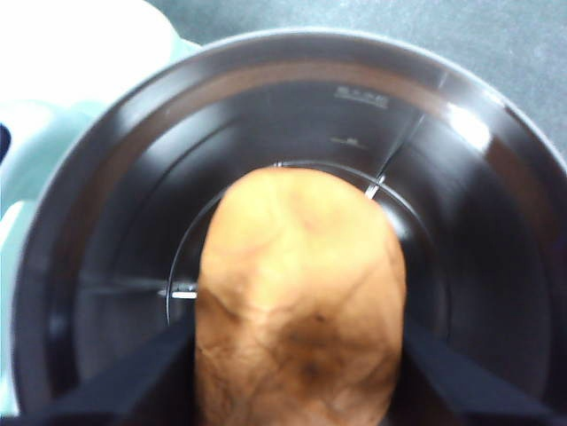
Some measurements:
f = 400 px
Locate the steel bowl with one point.
(x=80, y=177)

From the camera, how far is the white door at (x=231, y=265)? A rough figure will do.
white door not found

Find an orange-brown potato and give the pixel.
(x=302, y=293)

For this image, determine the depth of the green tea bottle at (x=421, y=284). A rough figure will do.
no green tea bottle in this image

